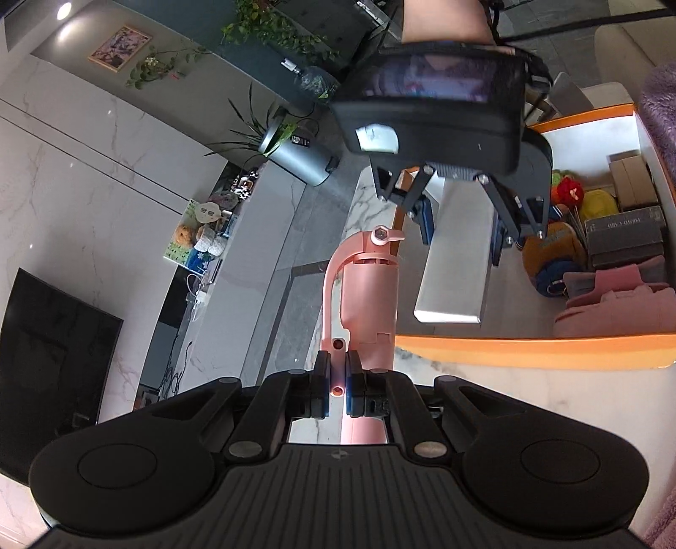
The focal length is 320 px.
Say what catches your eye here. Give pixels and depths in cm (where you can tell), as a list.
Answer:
- TV [50, 362]
- white box [456, 262]: 20.5 cm
- orange-rimmed box [527, 350]: 16.7 cm

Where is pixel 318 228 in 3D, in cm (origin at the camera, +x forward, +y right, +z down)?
(159.5, -10.1, -27.8)

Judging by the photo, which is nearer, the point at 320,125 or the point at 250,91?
the point at 250,91

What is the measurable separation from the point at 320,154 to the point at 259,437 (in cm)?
182.6

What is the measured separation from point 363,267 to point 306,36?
8.958ft

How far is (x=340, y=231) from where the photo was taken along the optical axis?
1.429 metres

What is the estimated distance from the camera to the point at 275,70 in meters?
2.102

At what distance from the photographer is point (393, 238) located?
160 mm

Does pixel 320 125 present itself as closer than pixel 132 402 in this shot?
No

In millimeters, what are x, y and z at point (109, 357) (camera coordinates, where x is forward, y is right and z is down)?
(1295, -1198, 394)

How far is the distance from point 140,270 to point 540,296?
1805 mm

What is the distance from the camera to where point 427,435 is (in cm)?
6.4

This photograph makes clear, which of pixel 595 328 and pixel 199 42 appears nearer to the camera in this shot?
pixel 595 328

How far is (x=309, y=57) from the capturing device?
216.4 centimetres

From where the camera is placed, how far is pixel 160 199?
62.95 inches

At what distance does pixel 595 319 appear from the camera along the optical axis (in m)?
0.154

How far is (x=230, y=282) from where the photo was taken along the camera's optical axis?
63.94 inches

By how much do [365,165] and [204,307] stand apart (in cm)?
111.3
